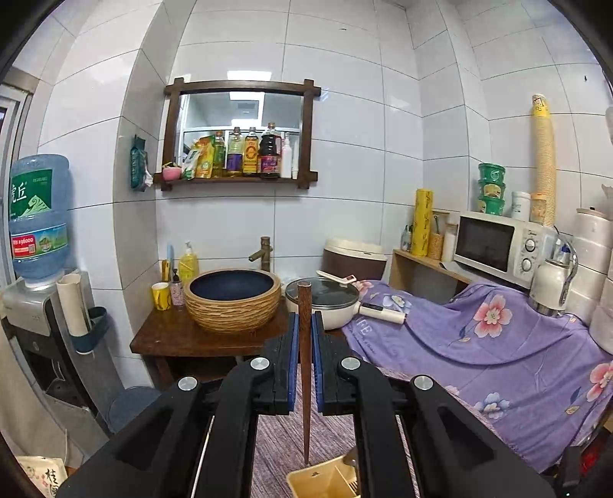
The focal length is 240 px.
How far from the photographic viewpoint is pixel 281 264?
1.173 m

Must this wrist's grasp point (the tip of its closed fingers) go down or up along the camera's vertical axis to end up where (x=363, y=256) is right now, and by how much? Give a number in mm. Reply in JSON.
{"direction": "up", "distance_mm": 41}

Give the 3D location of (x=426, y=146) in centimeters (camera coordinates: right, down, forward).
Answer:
(73.6, -67.9, 118.6)

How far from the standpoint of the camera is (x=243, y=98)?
92.4 centimetres

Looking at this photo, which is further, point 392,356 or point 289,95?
point 289,95

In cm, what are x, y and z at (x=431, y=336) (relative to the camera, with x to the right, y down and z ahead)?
(46.2, 29.2, 74.2)

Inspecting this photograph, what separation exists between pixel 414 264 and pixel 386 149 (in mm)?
701

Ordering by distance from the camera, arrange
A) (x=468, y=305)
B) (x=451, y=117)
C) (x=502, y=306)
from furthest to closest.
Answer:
(x=451, y=117)
(x=468, y=305)
(x=502, y=306)

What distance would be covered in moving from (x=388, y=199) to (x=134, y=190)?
4.089 ft

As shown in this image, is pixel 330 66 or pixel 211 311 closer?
pixel 211 311

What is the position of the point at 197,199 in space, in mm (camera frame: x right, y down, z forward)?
(-507, -274, 995)

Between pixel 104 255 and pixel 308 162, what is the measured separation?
37.49 inches

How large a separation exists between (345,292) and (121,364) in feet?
3.230

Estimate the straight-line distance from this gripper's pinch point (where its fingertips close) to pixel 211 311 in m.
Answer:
0.664

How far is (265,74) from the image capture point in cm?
91.0

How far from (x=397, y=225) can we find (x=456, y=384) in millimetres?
934

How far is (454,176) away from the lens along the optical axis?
1019 mm

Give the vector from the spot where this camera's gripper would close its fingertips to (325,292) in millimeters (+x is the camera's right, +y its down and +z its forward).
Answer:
(73, 97, 740)

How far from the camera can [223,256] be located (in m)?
1.089

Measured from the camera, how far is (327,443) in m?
0.373

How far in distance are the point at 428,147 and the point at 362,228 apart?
0.671 m

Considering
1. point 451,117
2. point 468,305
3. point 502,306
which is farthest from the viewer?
point 451,117

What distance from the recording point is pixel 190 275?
98.6 centimetres

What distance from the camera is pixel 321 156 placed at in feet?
3.588

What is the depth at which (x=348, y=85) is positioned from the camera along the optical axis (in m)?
1.019

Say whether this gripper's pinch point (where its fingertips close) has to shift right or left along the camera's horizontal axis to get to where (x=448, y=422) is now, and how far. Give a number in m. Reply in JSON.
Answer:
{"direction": "right", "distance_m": 0.041}

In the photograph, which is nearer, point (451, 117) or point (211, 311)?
point (211, 311)
